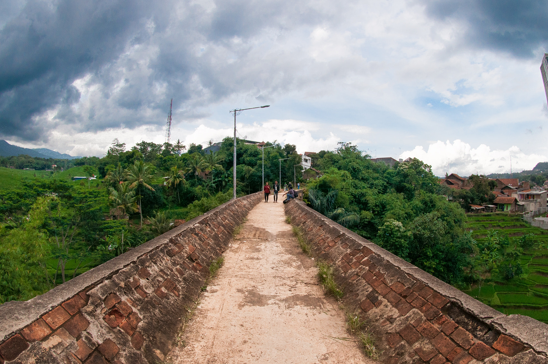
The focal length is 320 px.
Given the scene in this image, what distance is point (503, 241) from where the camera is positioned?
104ft

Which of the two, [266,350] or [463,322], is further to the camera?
[266,350]

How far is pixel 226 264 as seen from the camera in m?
5.64

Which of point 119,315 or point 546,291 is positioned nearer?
point 119,315

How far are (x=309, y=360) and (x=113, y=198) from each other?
108 feet

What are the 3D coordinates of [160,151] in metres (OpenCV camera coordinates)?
(-22.87, -6.06, 63.78)

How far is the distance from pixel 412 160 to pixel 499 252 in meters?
15.4

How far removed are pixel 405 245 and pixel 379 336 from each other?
562 inches

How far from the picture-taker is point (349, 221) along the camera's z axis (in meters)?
13.9

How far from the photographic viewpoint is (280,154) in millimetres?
46869

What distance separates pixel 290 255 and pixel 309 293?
1914 millimetres

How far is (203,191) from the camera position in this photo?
4226cm

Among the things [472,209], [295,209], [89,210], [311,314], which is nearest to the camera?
[311,314]

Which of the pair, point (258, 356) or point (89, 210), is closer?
point (258, 356)

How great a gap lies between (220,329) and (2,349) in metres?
1.93

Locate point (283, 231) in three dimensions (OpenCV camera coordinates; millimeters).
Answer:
(258, 1367, 8709)

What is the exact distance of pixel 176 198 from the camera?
45180 millimetres

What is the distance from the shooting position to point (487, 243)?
32.1 m

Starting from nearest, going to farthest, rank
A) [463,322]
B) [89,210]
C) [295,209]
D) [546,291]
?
1. [463,322]
2. [295,209]
3. [89,210]
4. [546,291]

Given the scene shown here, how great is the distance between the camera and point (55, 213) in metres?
20.4

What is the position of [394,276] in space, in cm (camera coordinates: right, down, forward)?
(129, 101, 340)

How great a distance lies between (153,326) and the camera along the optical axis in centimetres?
290

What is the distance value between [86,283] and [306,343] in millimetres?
2047
